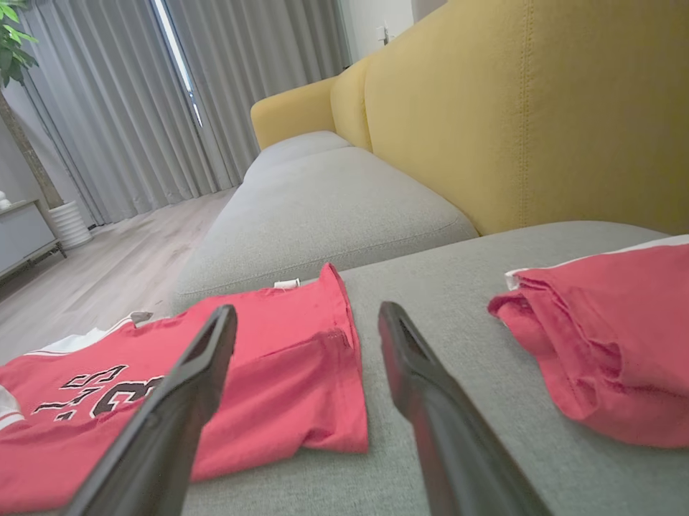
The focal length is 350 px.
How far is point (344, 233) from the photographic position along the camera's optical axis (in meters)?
0.612

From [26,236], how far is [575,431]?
3130 millimetres

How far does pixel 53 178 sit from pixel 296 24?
2.611m

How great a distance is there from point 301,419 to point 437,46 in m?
0.716

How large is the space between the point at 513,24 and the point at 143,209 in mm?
3888

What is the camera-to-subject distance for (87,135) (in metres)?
3.258

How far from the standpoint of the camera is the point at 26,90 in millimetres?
3021

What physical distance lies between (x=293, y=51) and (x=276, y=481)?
12.104ft

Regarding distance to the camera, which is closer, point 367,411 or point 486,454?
point 486,454

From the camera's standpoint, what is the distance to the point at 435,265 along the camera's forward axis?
392 millimetres

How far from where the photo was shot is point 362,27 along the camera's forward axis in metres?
2.567

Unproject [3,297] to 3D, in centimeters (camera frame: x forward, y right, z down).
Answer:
(200.0, -220.9, 24.7)

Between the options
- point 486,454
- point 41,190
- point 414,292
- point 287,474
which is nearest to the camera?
point 486,454

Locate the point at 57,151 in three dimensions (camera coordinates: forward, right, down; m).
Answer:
(3.237, -2.835, -1.074)

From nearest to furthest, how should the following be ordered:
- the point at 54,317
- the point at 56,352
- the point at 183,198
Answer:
the point at 56,352
the point at 54,317
the point at 183,198

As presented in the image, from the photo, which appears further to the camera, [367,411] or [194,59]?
[194,59]

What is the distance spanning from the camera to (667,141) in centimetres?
52.0

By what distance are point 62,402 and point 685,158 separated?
811 mm

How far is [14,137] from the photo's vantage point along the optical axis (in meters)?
2.542

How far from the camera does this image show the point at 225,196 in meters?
3.253

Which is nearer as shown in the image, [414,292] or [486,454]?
[486,454]

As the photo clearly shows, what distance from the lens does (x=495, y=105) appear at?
540mm

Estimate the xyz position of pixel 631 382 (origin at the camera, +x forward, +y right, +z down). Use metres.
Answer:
(0.169, 0.131, 0.057)
